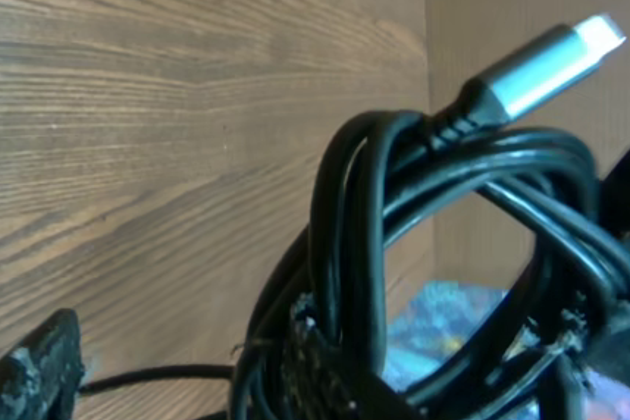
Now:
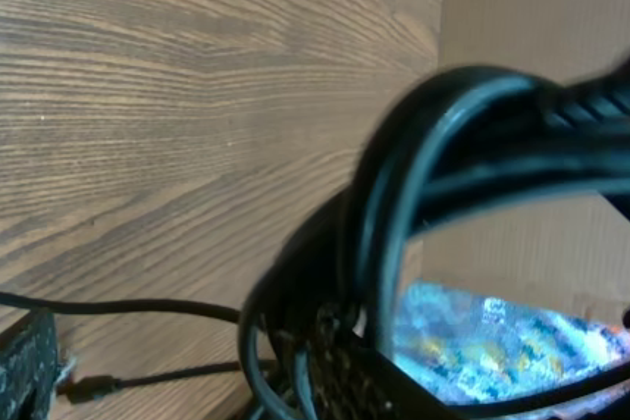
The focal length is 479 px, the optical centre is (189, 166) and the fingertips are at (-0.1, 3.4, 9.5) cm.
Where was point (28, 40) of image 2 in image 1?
[38, 61]
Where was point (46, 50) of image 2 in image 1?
[53, 69]
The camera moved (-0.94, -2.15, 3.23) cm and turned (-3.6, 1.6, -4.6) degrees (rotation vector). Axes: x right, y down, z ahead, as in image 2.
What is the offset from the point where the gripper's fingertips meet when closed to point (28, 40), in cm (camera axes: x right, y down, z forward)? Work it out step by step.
In image 1: (38, 61)
Lens distortion: small
Without the rotation = (38, 61) rotated by (3.6, -1.6, 4.6) degrees = (31, 15)
Parallax in y = 15 - 40 = -25 px
Pixels from centre = 15 - 166 = -151 px
Depth = (focal length * move down - pixels from centre * move ahead) / parallax = (479 * (-2.15) - (-151) * 3.23) / (-25) = (-1029.85 - (-487.73)) / (-25) = -542.12 / (-25) = 21.7 cm
Right of the camera = (x - centre x) * depth / focal length = (28 - 189) * 21.7 / 479 = -7.3 cm
Down from the camera = (y - centre y) * depth / focal length = (40 - 166) * 21.7 / 479 = -5.7 cm
From the fingertips = (right, down, depth) - fingertips = (-7.3, -5.7, 21.7) - (-0.1, 3.4, 9.5) = (-7.2, -9.1, 12.2) cm
Between the fingers? no
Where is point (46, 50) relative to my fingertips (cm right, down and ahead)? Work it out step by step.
In image 1: (53, 69)
Lens distortion: small
Without the rotation = (53, 69) rotated by (3.6, -1.6, 4.6) degrees = (46, 25)
Parallax in y = 25 - 50 = -25 px
Pixels from centre = 25 - 166 = -141 px
Depth = (focal length * move down - pixels from centre * move ahead) / parallax = (479 * (-2.15) - (-141) * 3.23) / (-25) = (-1029.85 - (-455.43)) / (-25) = -574.42 / (-25) = 23.0 cm
Right of the camera = (x - centre x) * depth / focal length = (46 - 189) * 23.0 / 479 = -6.9 cm
Down from the camera = (y - centre y) * depth / focal length = (50 - 166) * 23.0 / 479 = -5.6 cm
From the fingertips = (right, down, depth) - fingertips = (-6.9, -5.6, 23.0) - (-0.1, 3.4, 9.5) = (-6.8, -9.0, 13.5) cm
Between the fingers? no
